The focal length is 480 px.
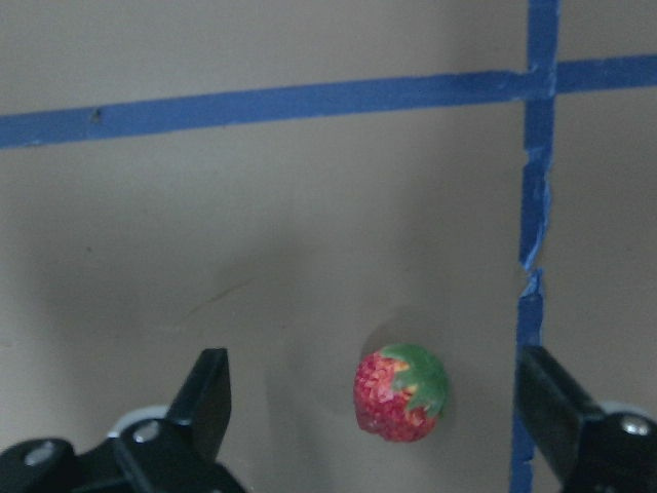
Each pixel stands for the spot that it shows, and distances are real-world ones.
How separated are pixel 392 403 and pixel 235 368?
0.188 feet

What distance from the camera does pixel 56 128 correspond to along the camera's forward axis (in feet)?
0.479

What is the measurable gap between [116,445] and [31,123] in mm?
104

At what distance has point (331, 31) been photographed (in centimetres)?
14.3

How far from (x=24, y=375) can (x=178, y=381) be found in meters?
0.054

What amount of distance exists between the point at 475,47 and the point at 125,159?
0.114 metres

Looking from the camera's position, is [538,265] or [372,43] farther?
[538,265]

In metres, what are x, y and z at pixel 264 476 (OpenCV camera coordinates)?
(-0.028, 0.091, 0.188)

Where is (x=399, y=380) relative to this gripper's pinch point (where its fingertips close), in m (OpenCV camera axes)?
(0.010, 0.007, 0.001)

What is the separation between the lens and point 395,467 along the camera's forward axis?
190 millimetres

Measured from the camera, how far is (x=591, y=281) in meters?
0.172

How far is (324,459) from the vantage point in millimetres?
187

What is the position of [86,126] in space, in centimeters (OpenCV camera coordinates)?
(-7.6, -3.6, 14.6)

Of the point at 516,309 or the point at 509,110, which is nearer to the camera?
the point at 509,110

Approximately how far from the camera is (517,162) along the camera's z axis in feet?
0.518

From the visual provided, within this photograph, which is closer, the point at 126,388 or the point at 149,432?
the point at 149,432

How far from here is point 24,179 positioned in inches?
5.89

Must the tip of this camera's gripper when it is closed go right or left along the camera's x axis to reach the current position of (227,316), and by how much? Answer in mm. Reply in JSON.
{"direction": "left", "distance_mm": 50}

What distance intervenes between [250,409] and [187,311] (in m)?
0.045

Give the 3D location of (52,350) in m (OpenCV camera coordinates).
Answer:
(-0.099, 0.037, 0.167)

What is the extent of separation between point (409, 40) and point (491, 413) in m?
0.139

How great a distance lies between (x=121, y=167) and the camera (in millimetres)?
151

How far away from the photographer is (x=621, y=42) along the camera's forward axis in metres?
0.149

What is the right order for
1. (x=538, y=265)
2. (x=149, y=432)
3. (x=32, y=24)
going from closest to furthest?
(x=149, y=432) < (x=32, y=24) < (x=538, y=265)

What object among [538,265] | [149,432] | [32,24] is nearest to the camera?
[149,432]

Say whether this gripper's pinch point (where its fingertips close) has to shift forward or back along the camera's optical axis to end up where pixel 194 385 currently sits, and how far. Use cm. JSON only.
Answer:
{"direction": "back", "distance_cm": 3.9}

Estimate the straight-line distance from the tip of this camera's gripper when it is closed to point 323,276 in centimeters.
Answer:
3.2
